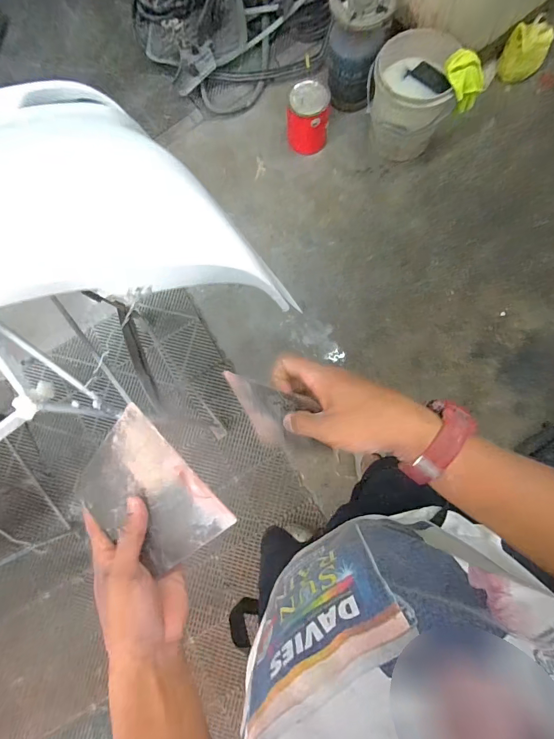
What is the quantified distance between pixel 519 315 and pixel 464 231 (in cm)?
36.3

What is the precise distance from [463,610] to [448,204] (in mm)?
1498

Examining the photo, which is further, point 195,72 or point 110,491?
point 195,72

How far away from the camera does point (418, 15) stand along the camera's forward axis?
1.316m

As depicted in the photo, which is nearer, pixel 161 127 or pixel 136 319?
pixel 136 319

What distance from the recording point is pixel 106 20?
5.196 ft

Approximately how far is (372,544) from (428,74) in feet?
5.119

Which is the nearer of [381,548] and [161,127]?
[381,548]

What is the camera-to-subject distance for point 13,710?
134.5 centimetres

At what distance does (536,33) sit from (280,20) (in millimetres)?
968

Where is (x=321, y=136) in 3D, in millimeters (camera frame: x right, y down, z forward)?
(169, -882, 1449)

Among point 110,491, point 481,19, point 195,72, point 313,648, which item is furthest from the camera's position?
point 195,72

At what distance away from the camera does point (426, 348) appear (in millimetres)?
1462

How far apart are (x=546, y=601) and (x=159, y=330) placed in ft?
4.429

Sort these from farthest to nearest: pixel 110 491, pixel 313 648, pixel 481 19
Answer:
pixel 481 19
pixel 110 491
pixel 313 648

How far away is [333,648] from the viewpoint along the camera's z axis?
0.955 feet

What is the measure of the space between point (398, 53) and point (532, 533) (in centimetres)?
159.5

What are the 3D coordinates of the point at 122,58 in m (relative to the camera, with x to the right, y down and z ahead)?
(-0.631, -1.273, 1.562)

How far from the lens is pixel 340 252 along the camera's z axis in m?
1.512

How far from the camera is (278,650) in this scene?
0.323 meters

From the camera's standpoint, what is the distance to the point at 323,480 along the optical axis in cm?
133.1

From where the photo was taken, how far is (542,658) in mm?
218

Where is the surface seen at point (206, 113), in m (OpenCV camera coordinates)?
(-0.287, -1.046, 1.562)
